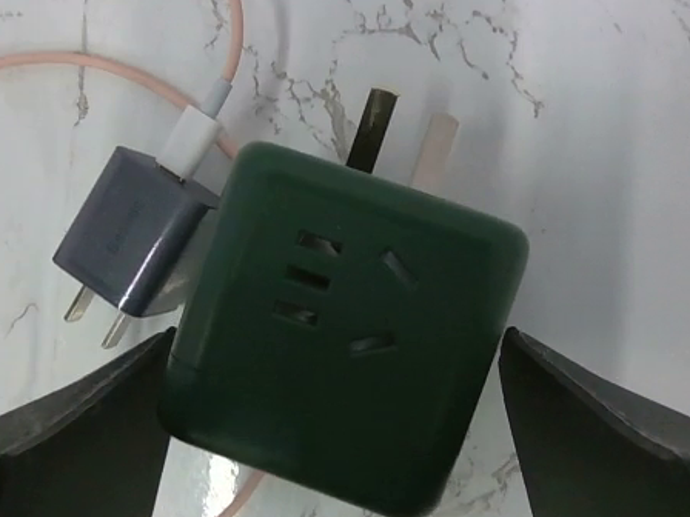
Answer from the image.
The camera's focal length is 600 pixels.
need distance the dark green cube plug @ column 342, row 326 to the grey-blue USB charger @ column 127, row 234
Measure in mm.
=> 66 millimeters
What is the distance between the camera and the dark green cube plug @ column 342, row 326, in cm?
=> 10 centimeters
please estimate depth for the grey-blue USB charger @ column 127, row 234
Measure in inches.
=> 6 inches
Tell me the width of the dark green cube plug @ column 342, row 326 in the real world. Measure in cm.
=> 5 centimeters
